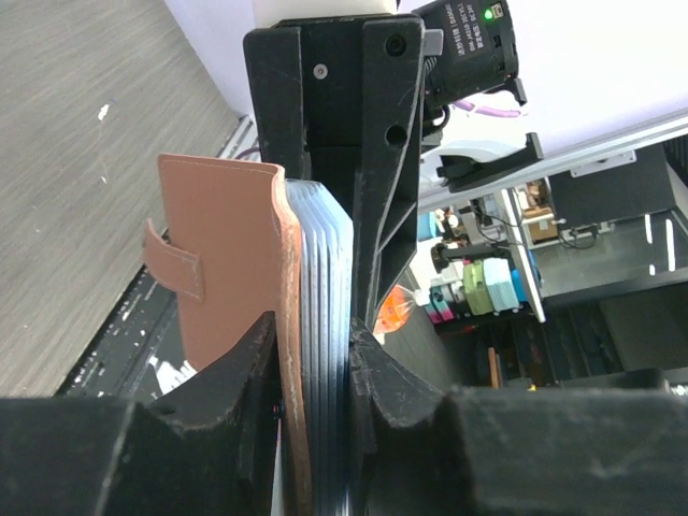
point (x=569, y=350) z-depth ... 191.1 in.
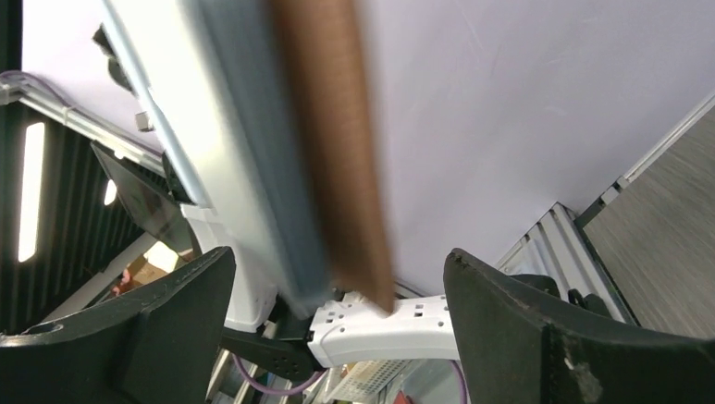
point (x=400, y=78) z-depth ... 23.6 in.
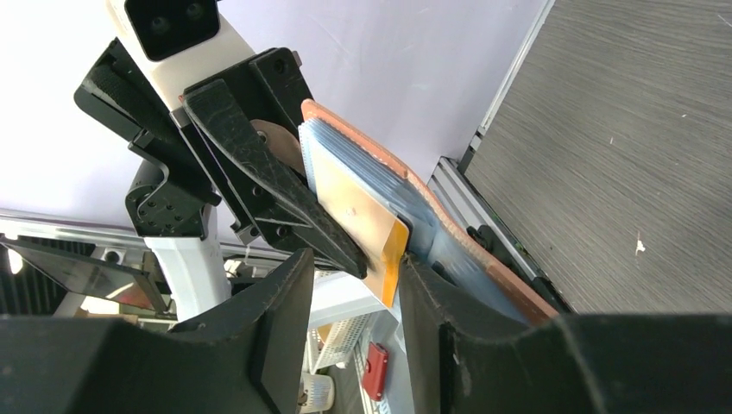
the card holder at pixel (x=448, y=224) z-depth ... 4.9 in.
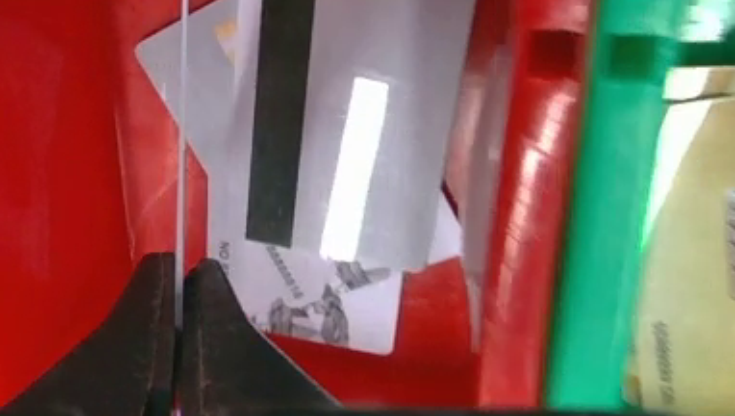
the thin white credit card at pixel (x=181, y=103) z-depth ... 8.3 in.
